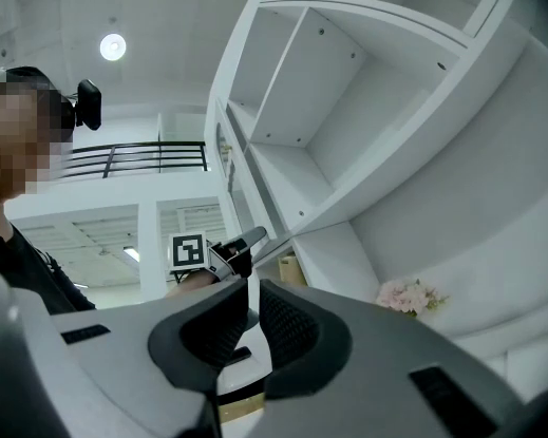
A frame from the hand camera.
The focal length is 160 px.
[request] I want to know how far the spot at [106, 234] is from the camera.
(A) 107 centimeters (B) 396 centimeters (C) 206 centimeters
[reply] (C) 206 centimeters
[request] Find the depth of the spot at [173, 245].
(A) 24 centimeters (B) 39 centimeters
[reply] (A) 24 centimeters
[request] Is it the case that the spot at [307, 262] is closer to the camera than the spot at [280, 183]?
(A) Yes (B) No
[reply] (A) Yes
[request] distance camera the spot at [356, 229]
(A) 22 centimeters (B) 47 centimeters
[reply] (B) 47 centimeters
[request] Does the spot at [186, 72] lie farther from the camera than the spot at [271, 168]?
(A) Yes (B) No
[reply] (A) Yes
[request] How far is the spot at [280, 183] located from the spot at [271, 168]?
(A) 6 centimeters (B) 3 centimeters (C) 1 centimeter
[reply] (A) 6 centimeters
